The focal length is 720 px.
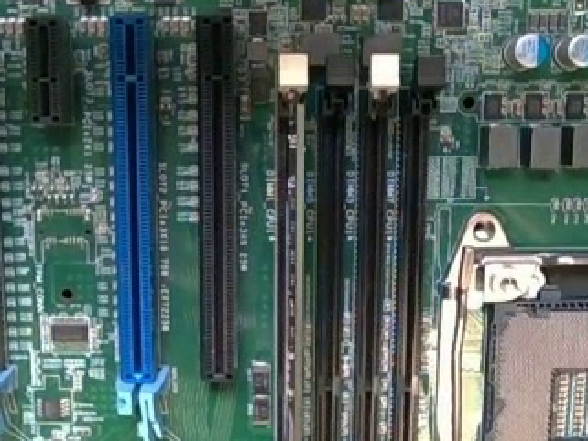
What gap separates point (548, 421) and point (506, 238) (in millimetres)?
52

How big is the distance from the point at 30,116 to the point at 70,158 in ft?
0.051

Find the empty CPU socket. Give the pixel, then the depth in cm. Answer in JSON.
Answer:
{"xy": [583, 390], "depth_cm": 19.7}

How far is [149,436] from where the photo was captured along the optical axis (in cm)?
17.7

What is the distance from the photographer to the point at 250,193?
0.604ft

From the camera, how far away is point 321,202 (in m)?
0.184

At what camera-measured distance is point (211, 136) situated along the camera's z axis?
17.3 centimetres

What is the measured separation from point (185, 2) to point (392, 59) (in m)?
0.053

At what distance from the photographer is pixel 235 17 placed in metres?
0.177

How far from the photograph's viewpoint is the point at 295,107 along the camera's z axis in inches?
6.66

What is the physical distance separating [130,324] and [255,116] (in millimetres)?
61

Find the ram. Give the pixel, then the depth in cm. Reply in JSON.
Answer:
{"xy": [292, 299], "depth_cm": 18.7}

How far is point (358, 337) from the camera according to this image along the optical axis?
0.190 metres

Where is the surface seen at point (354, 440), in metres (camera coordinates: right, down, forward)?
(0.016, 0.059, 0.194)

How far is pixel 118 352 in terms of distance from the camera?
18.7cm

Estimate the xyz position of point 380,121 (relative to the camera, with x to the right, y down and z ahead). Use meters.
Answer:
(0.021, -0.024, 0.180)
